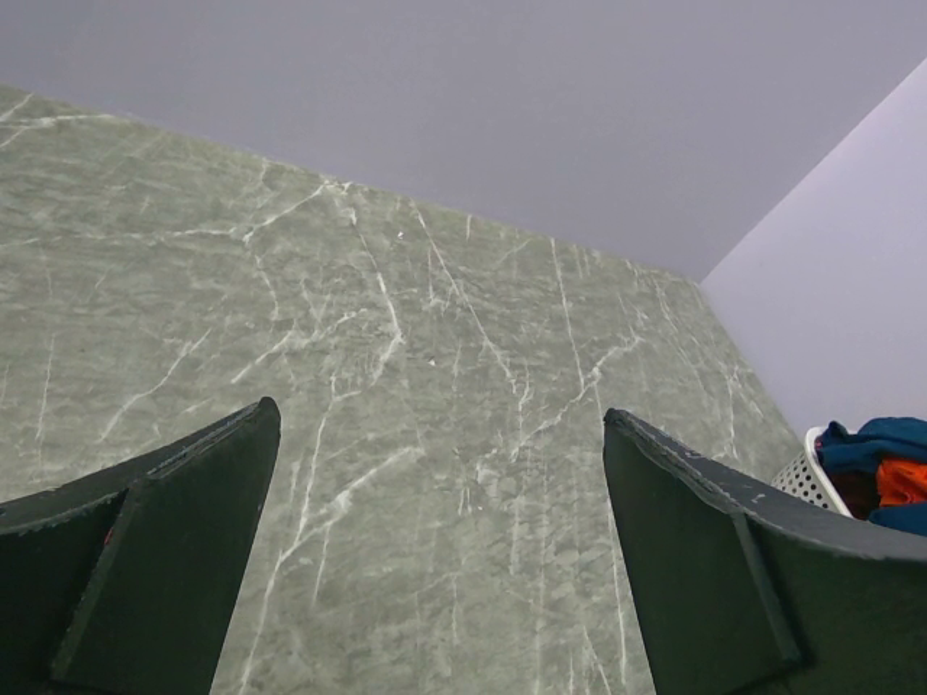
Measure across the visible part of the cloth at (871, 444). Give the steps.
True size ≈ 5.7 cm
Opposite edges: (870, 421), (874, 473)
Apparent size = √((874 - 870)² + (473 - 421)²) = 52 px
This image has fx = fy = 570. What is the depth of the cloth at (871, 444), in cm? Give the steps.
Depth = focal length · true size / apparent size = 570 · 5.7 / 52 = 62.5 cm
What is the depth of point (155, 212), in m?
0.53
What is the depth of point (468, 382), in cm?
58.1
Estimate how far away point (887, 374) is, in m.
0.78
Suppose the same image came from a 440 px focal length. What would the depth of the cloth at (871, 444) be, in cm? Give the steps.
Depth = focal length · true size / apparent size = 440 · 5.7 / 52 = 48.2 cm
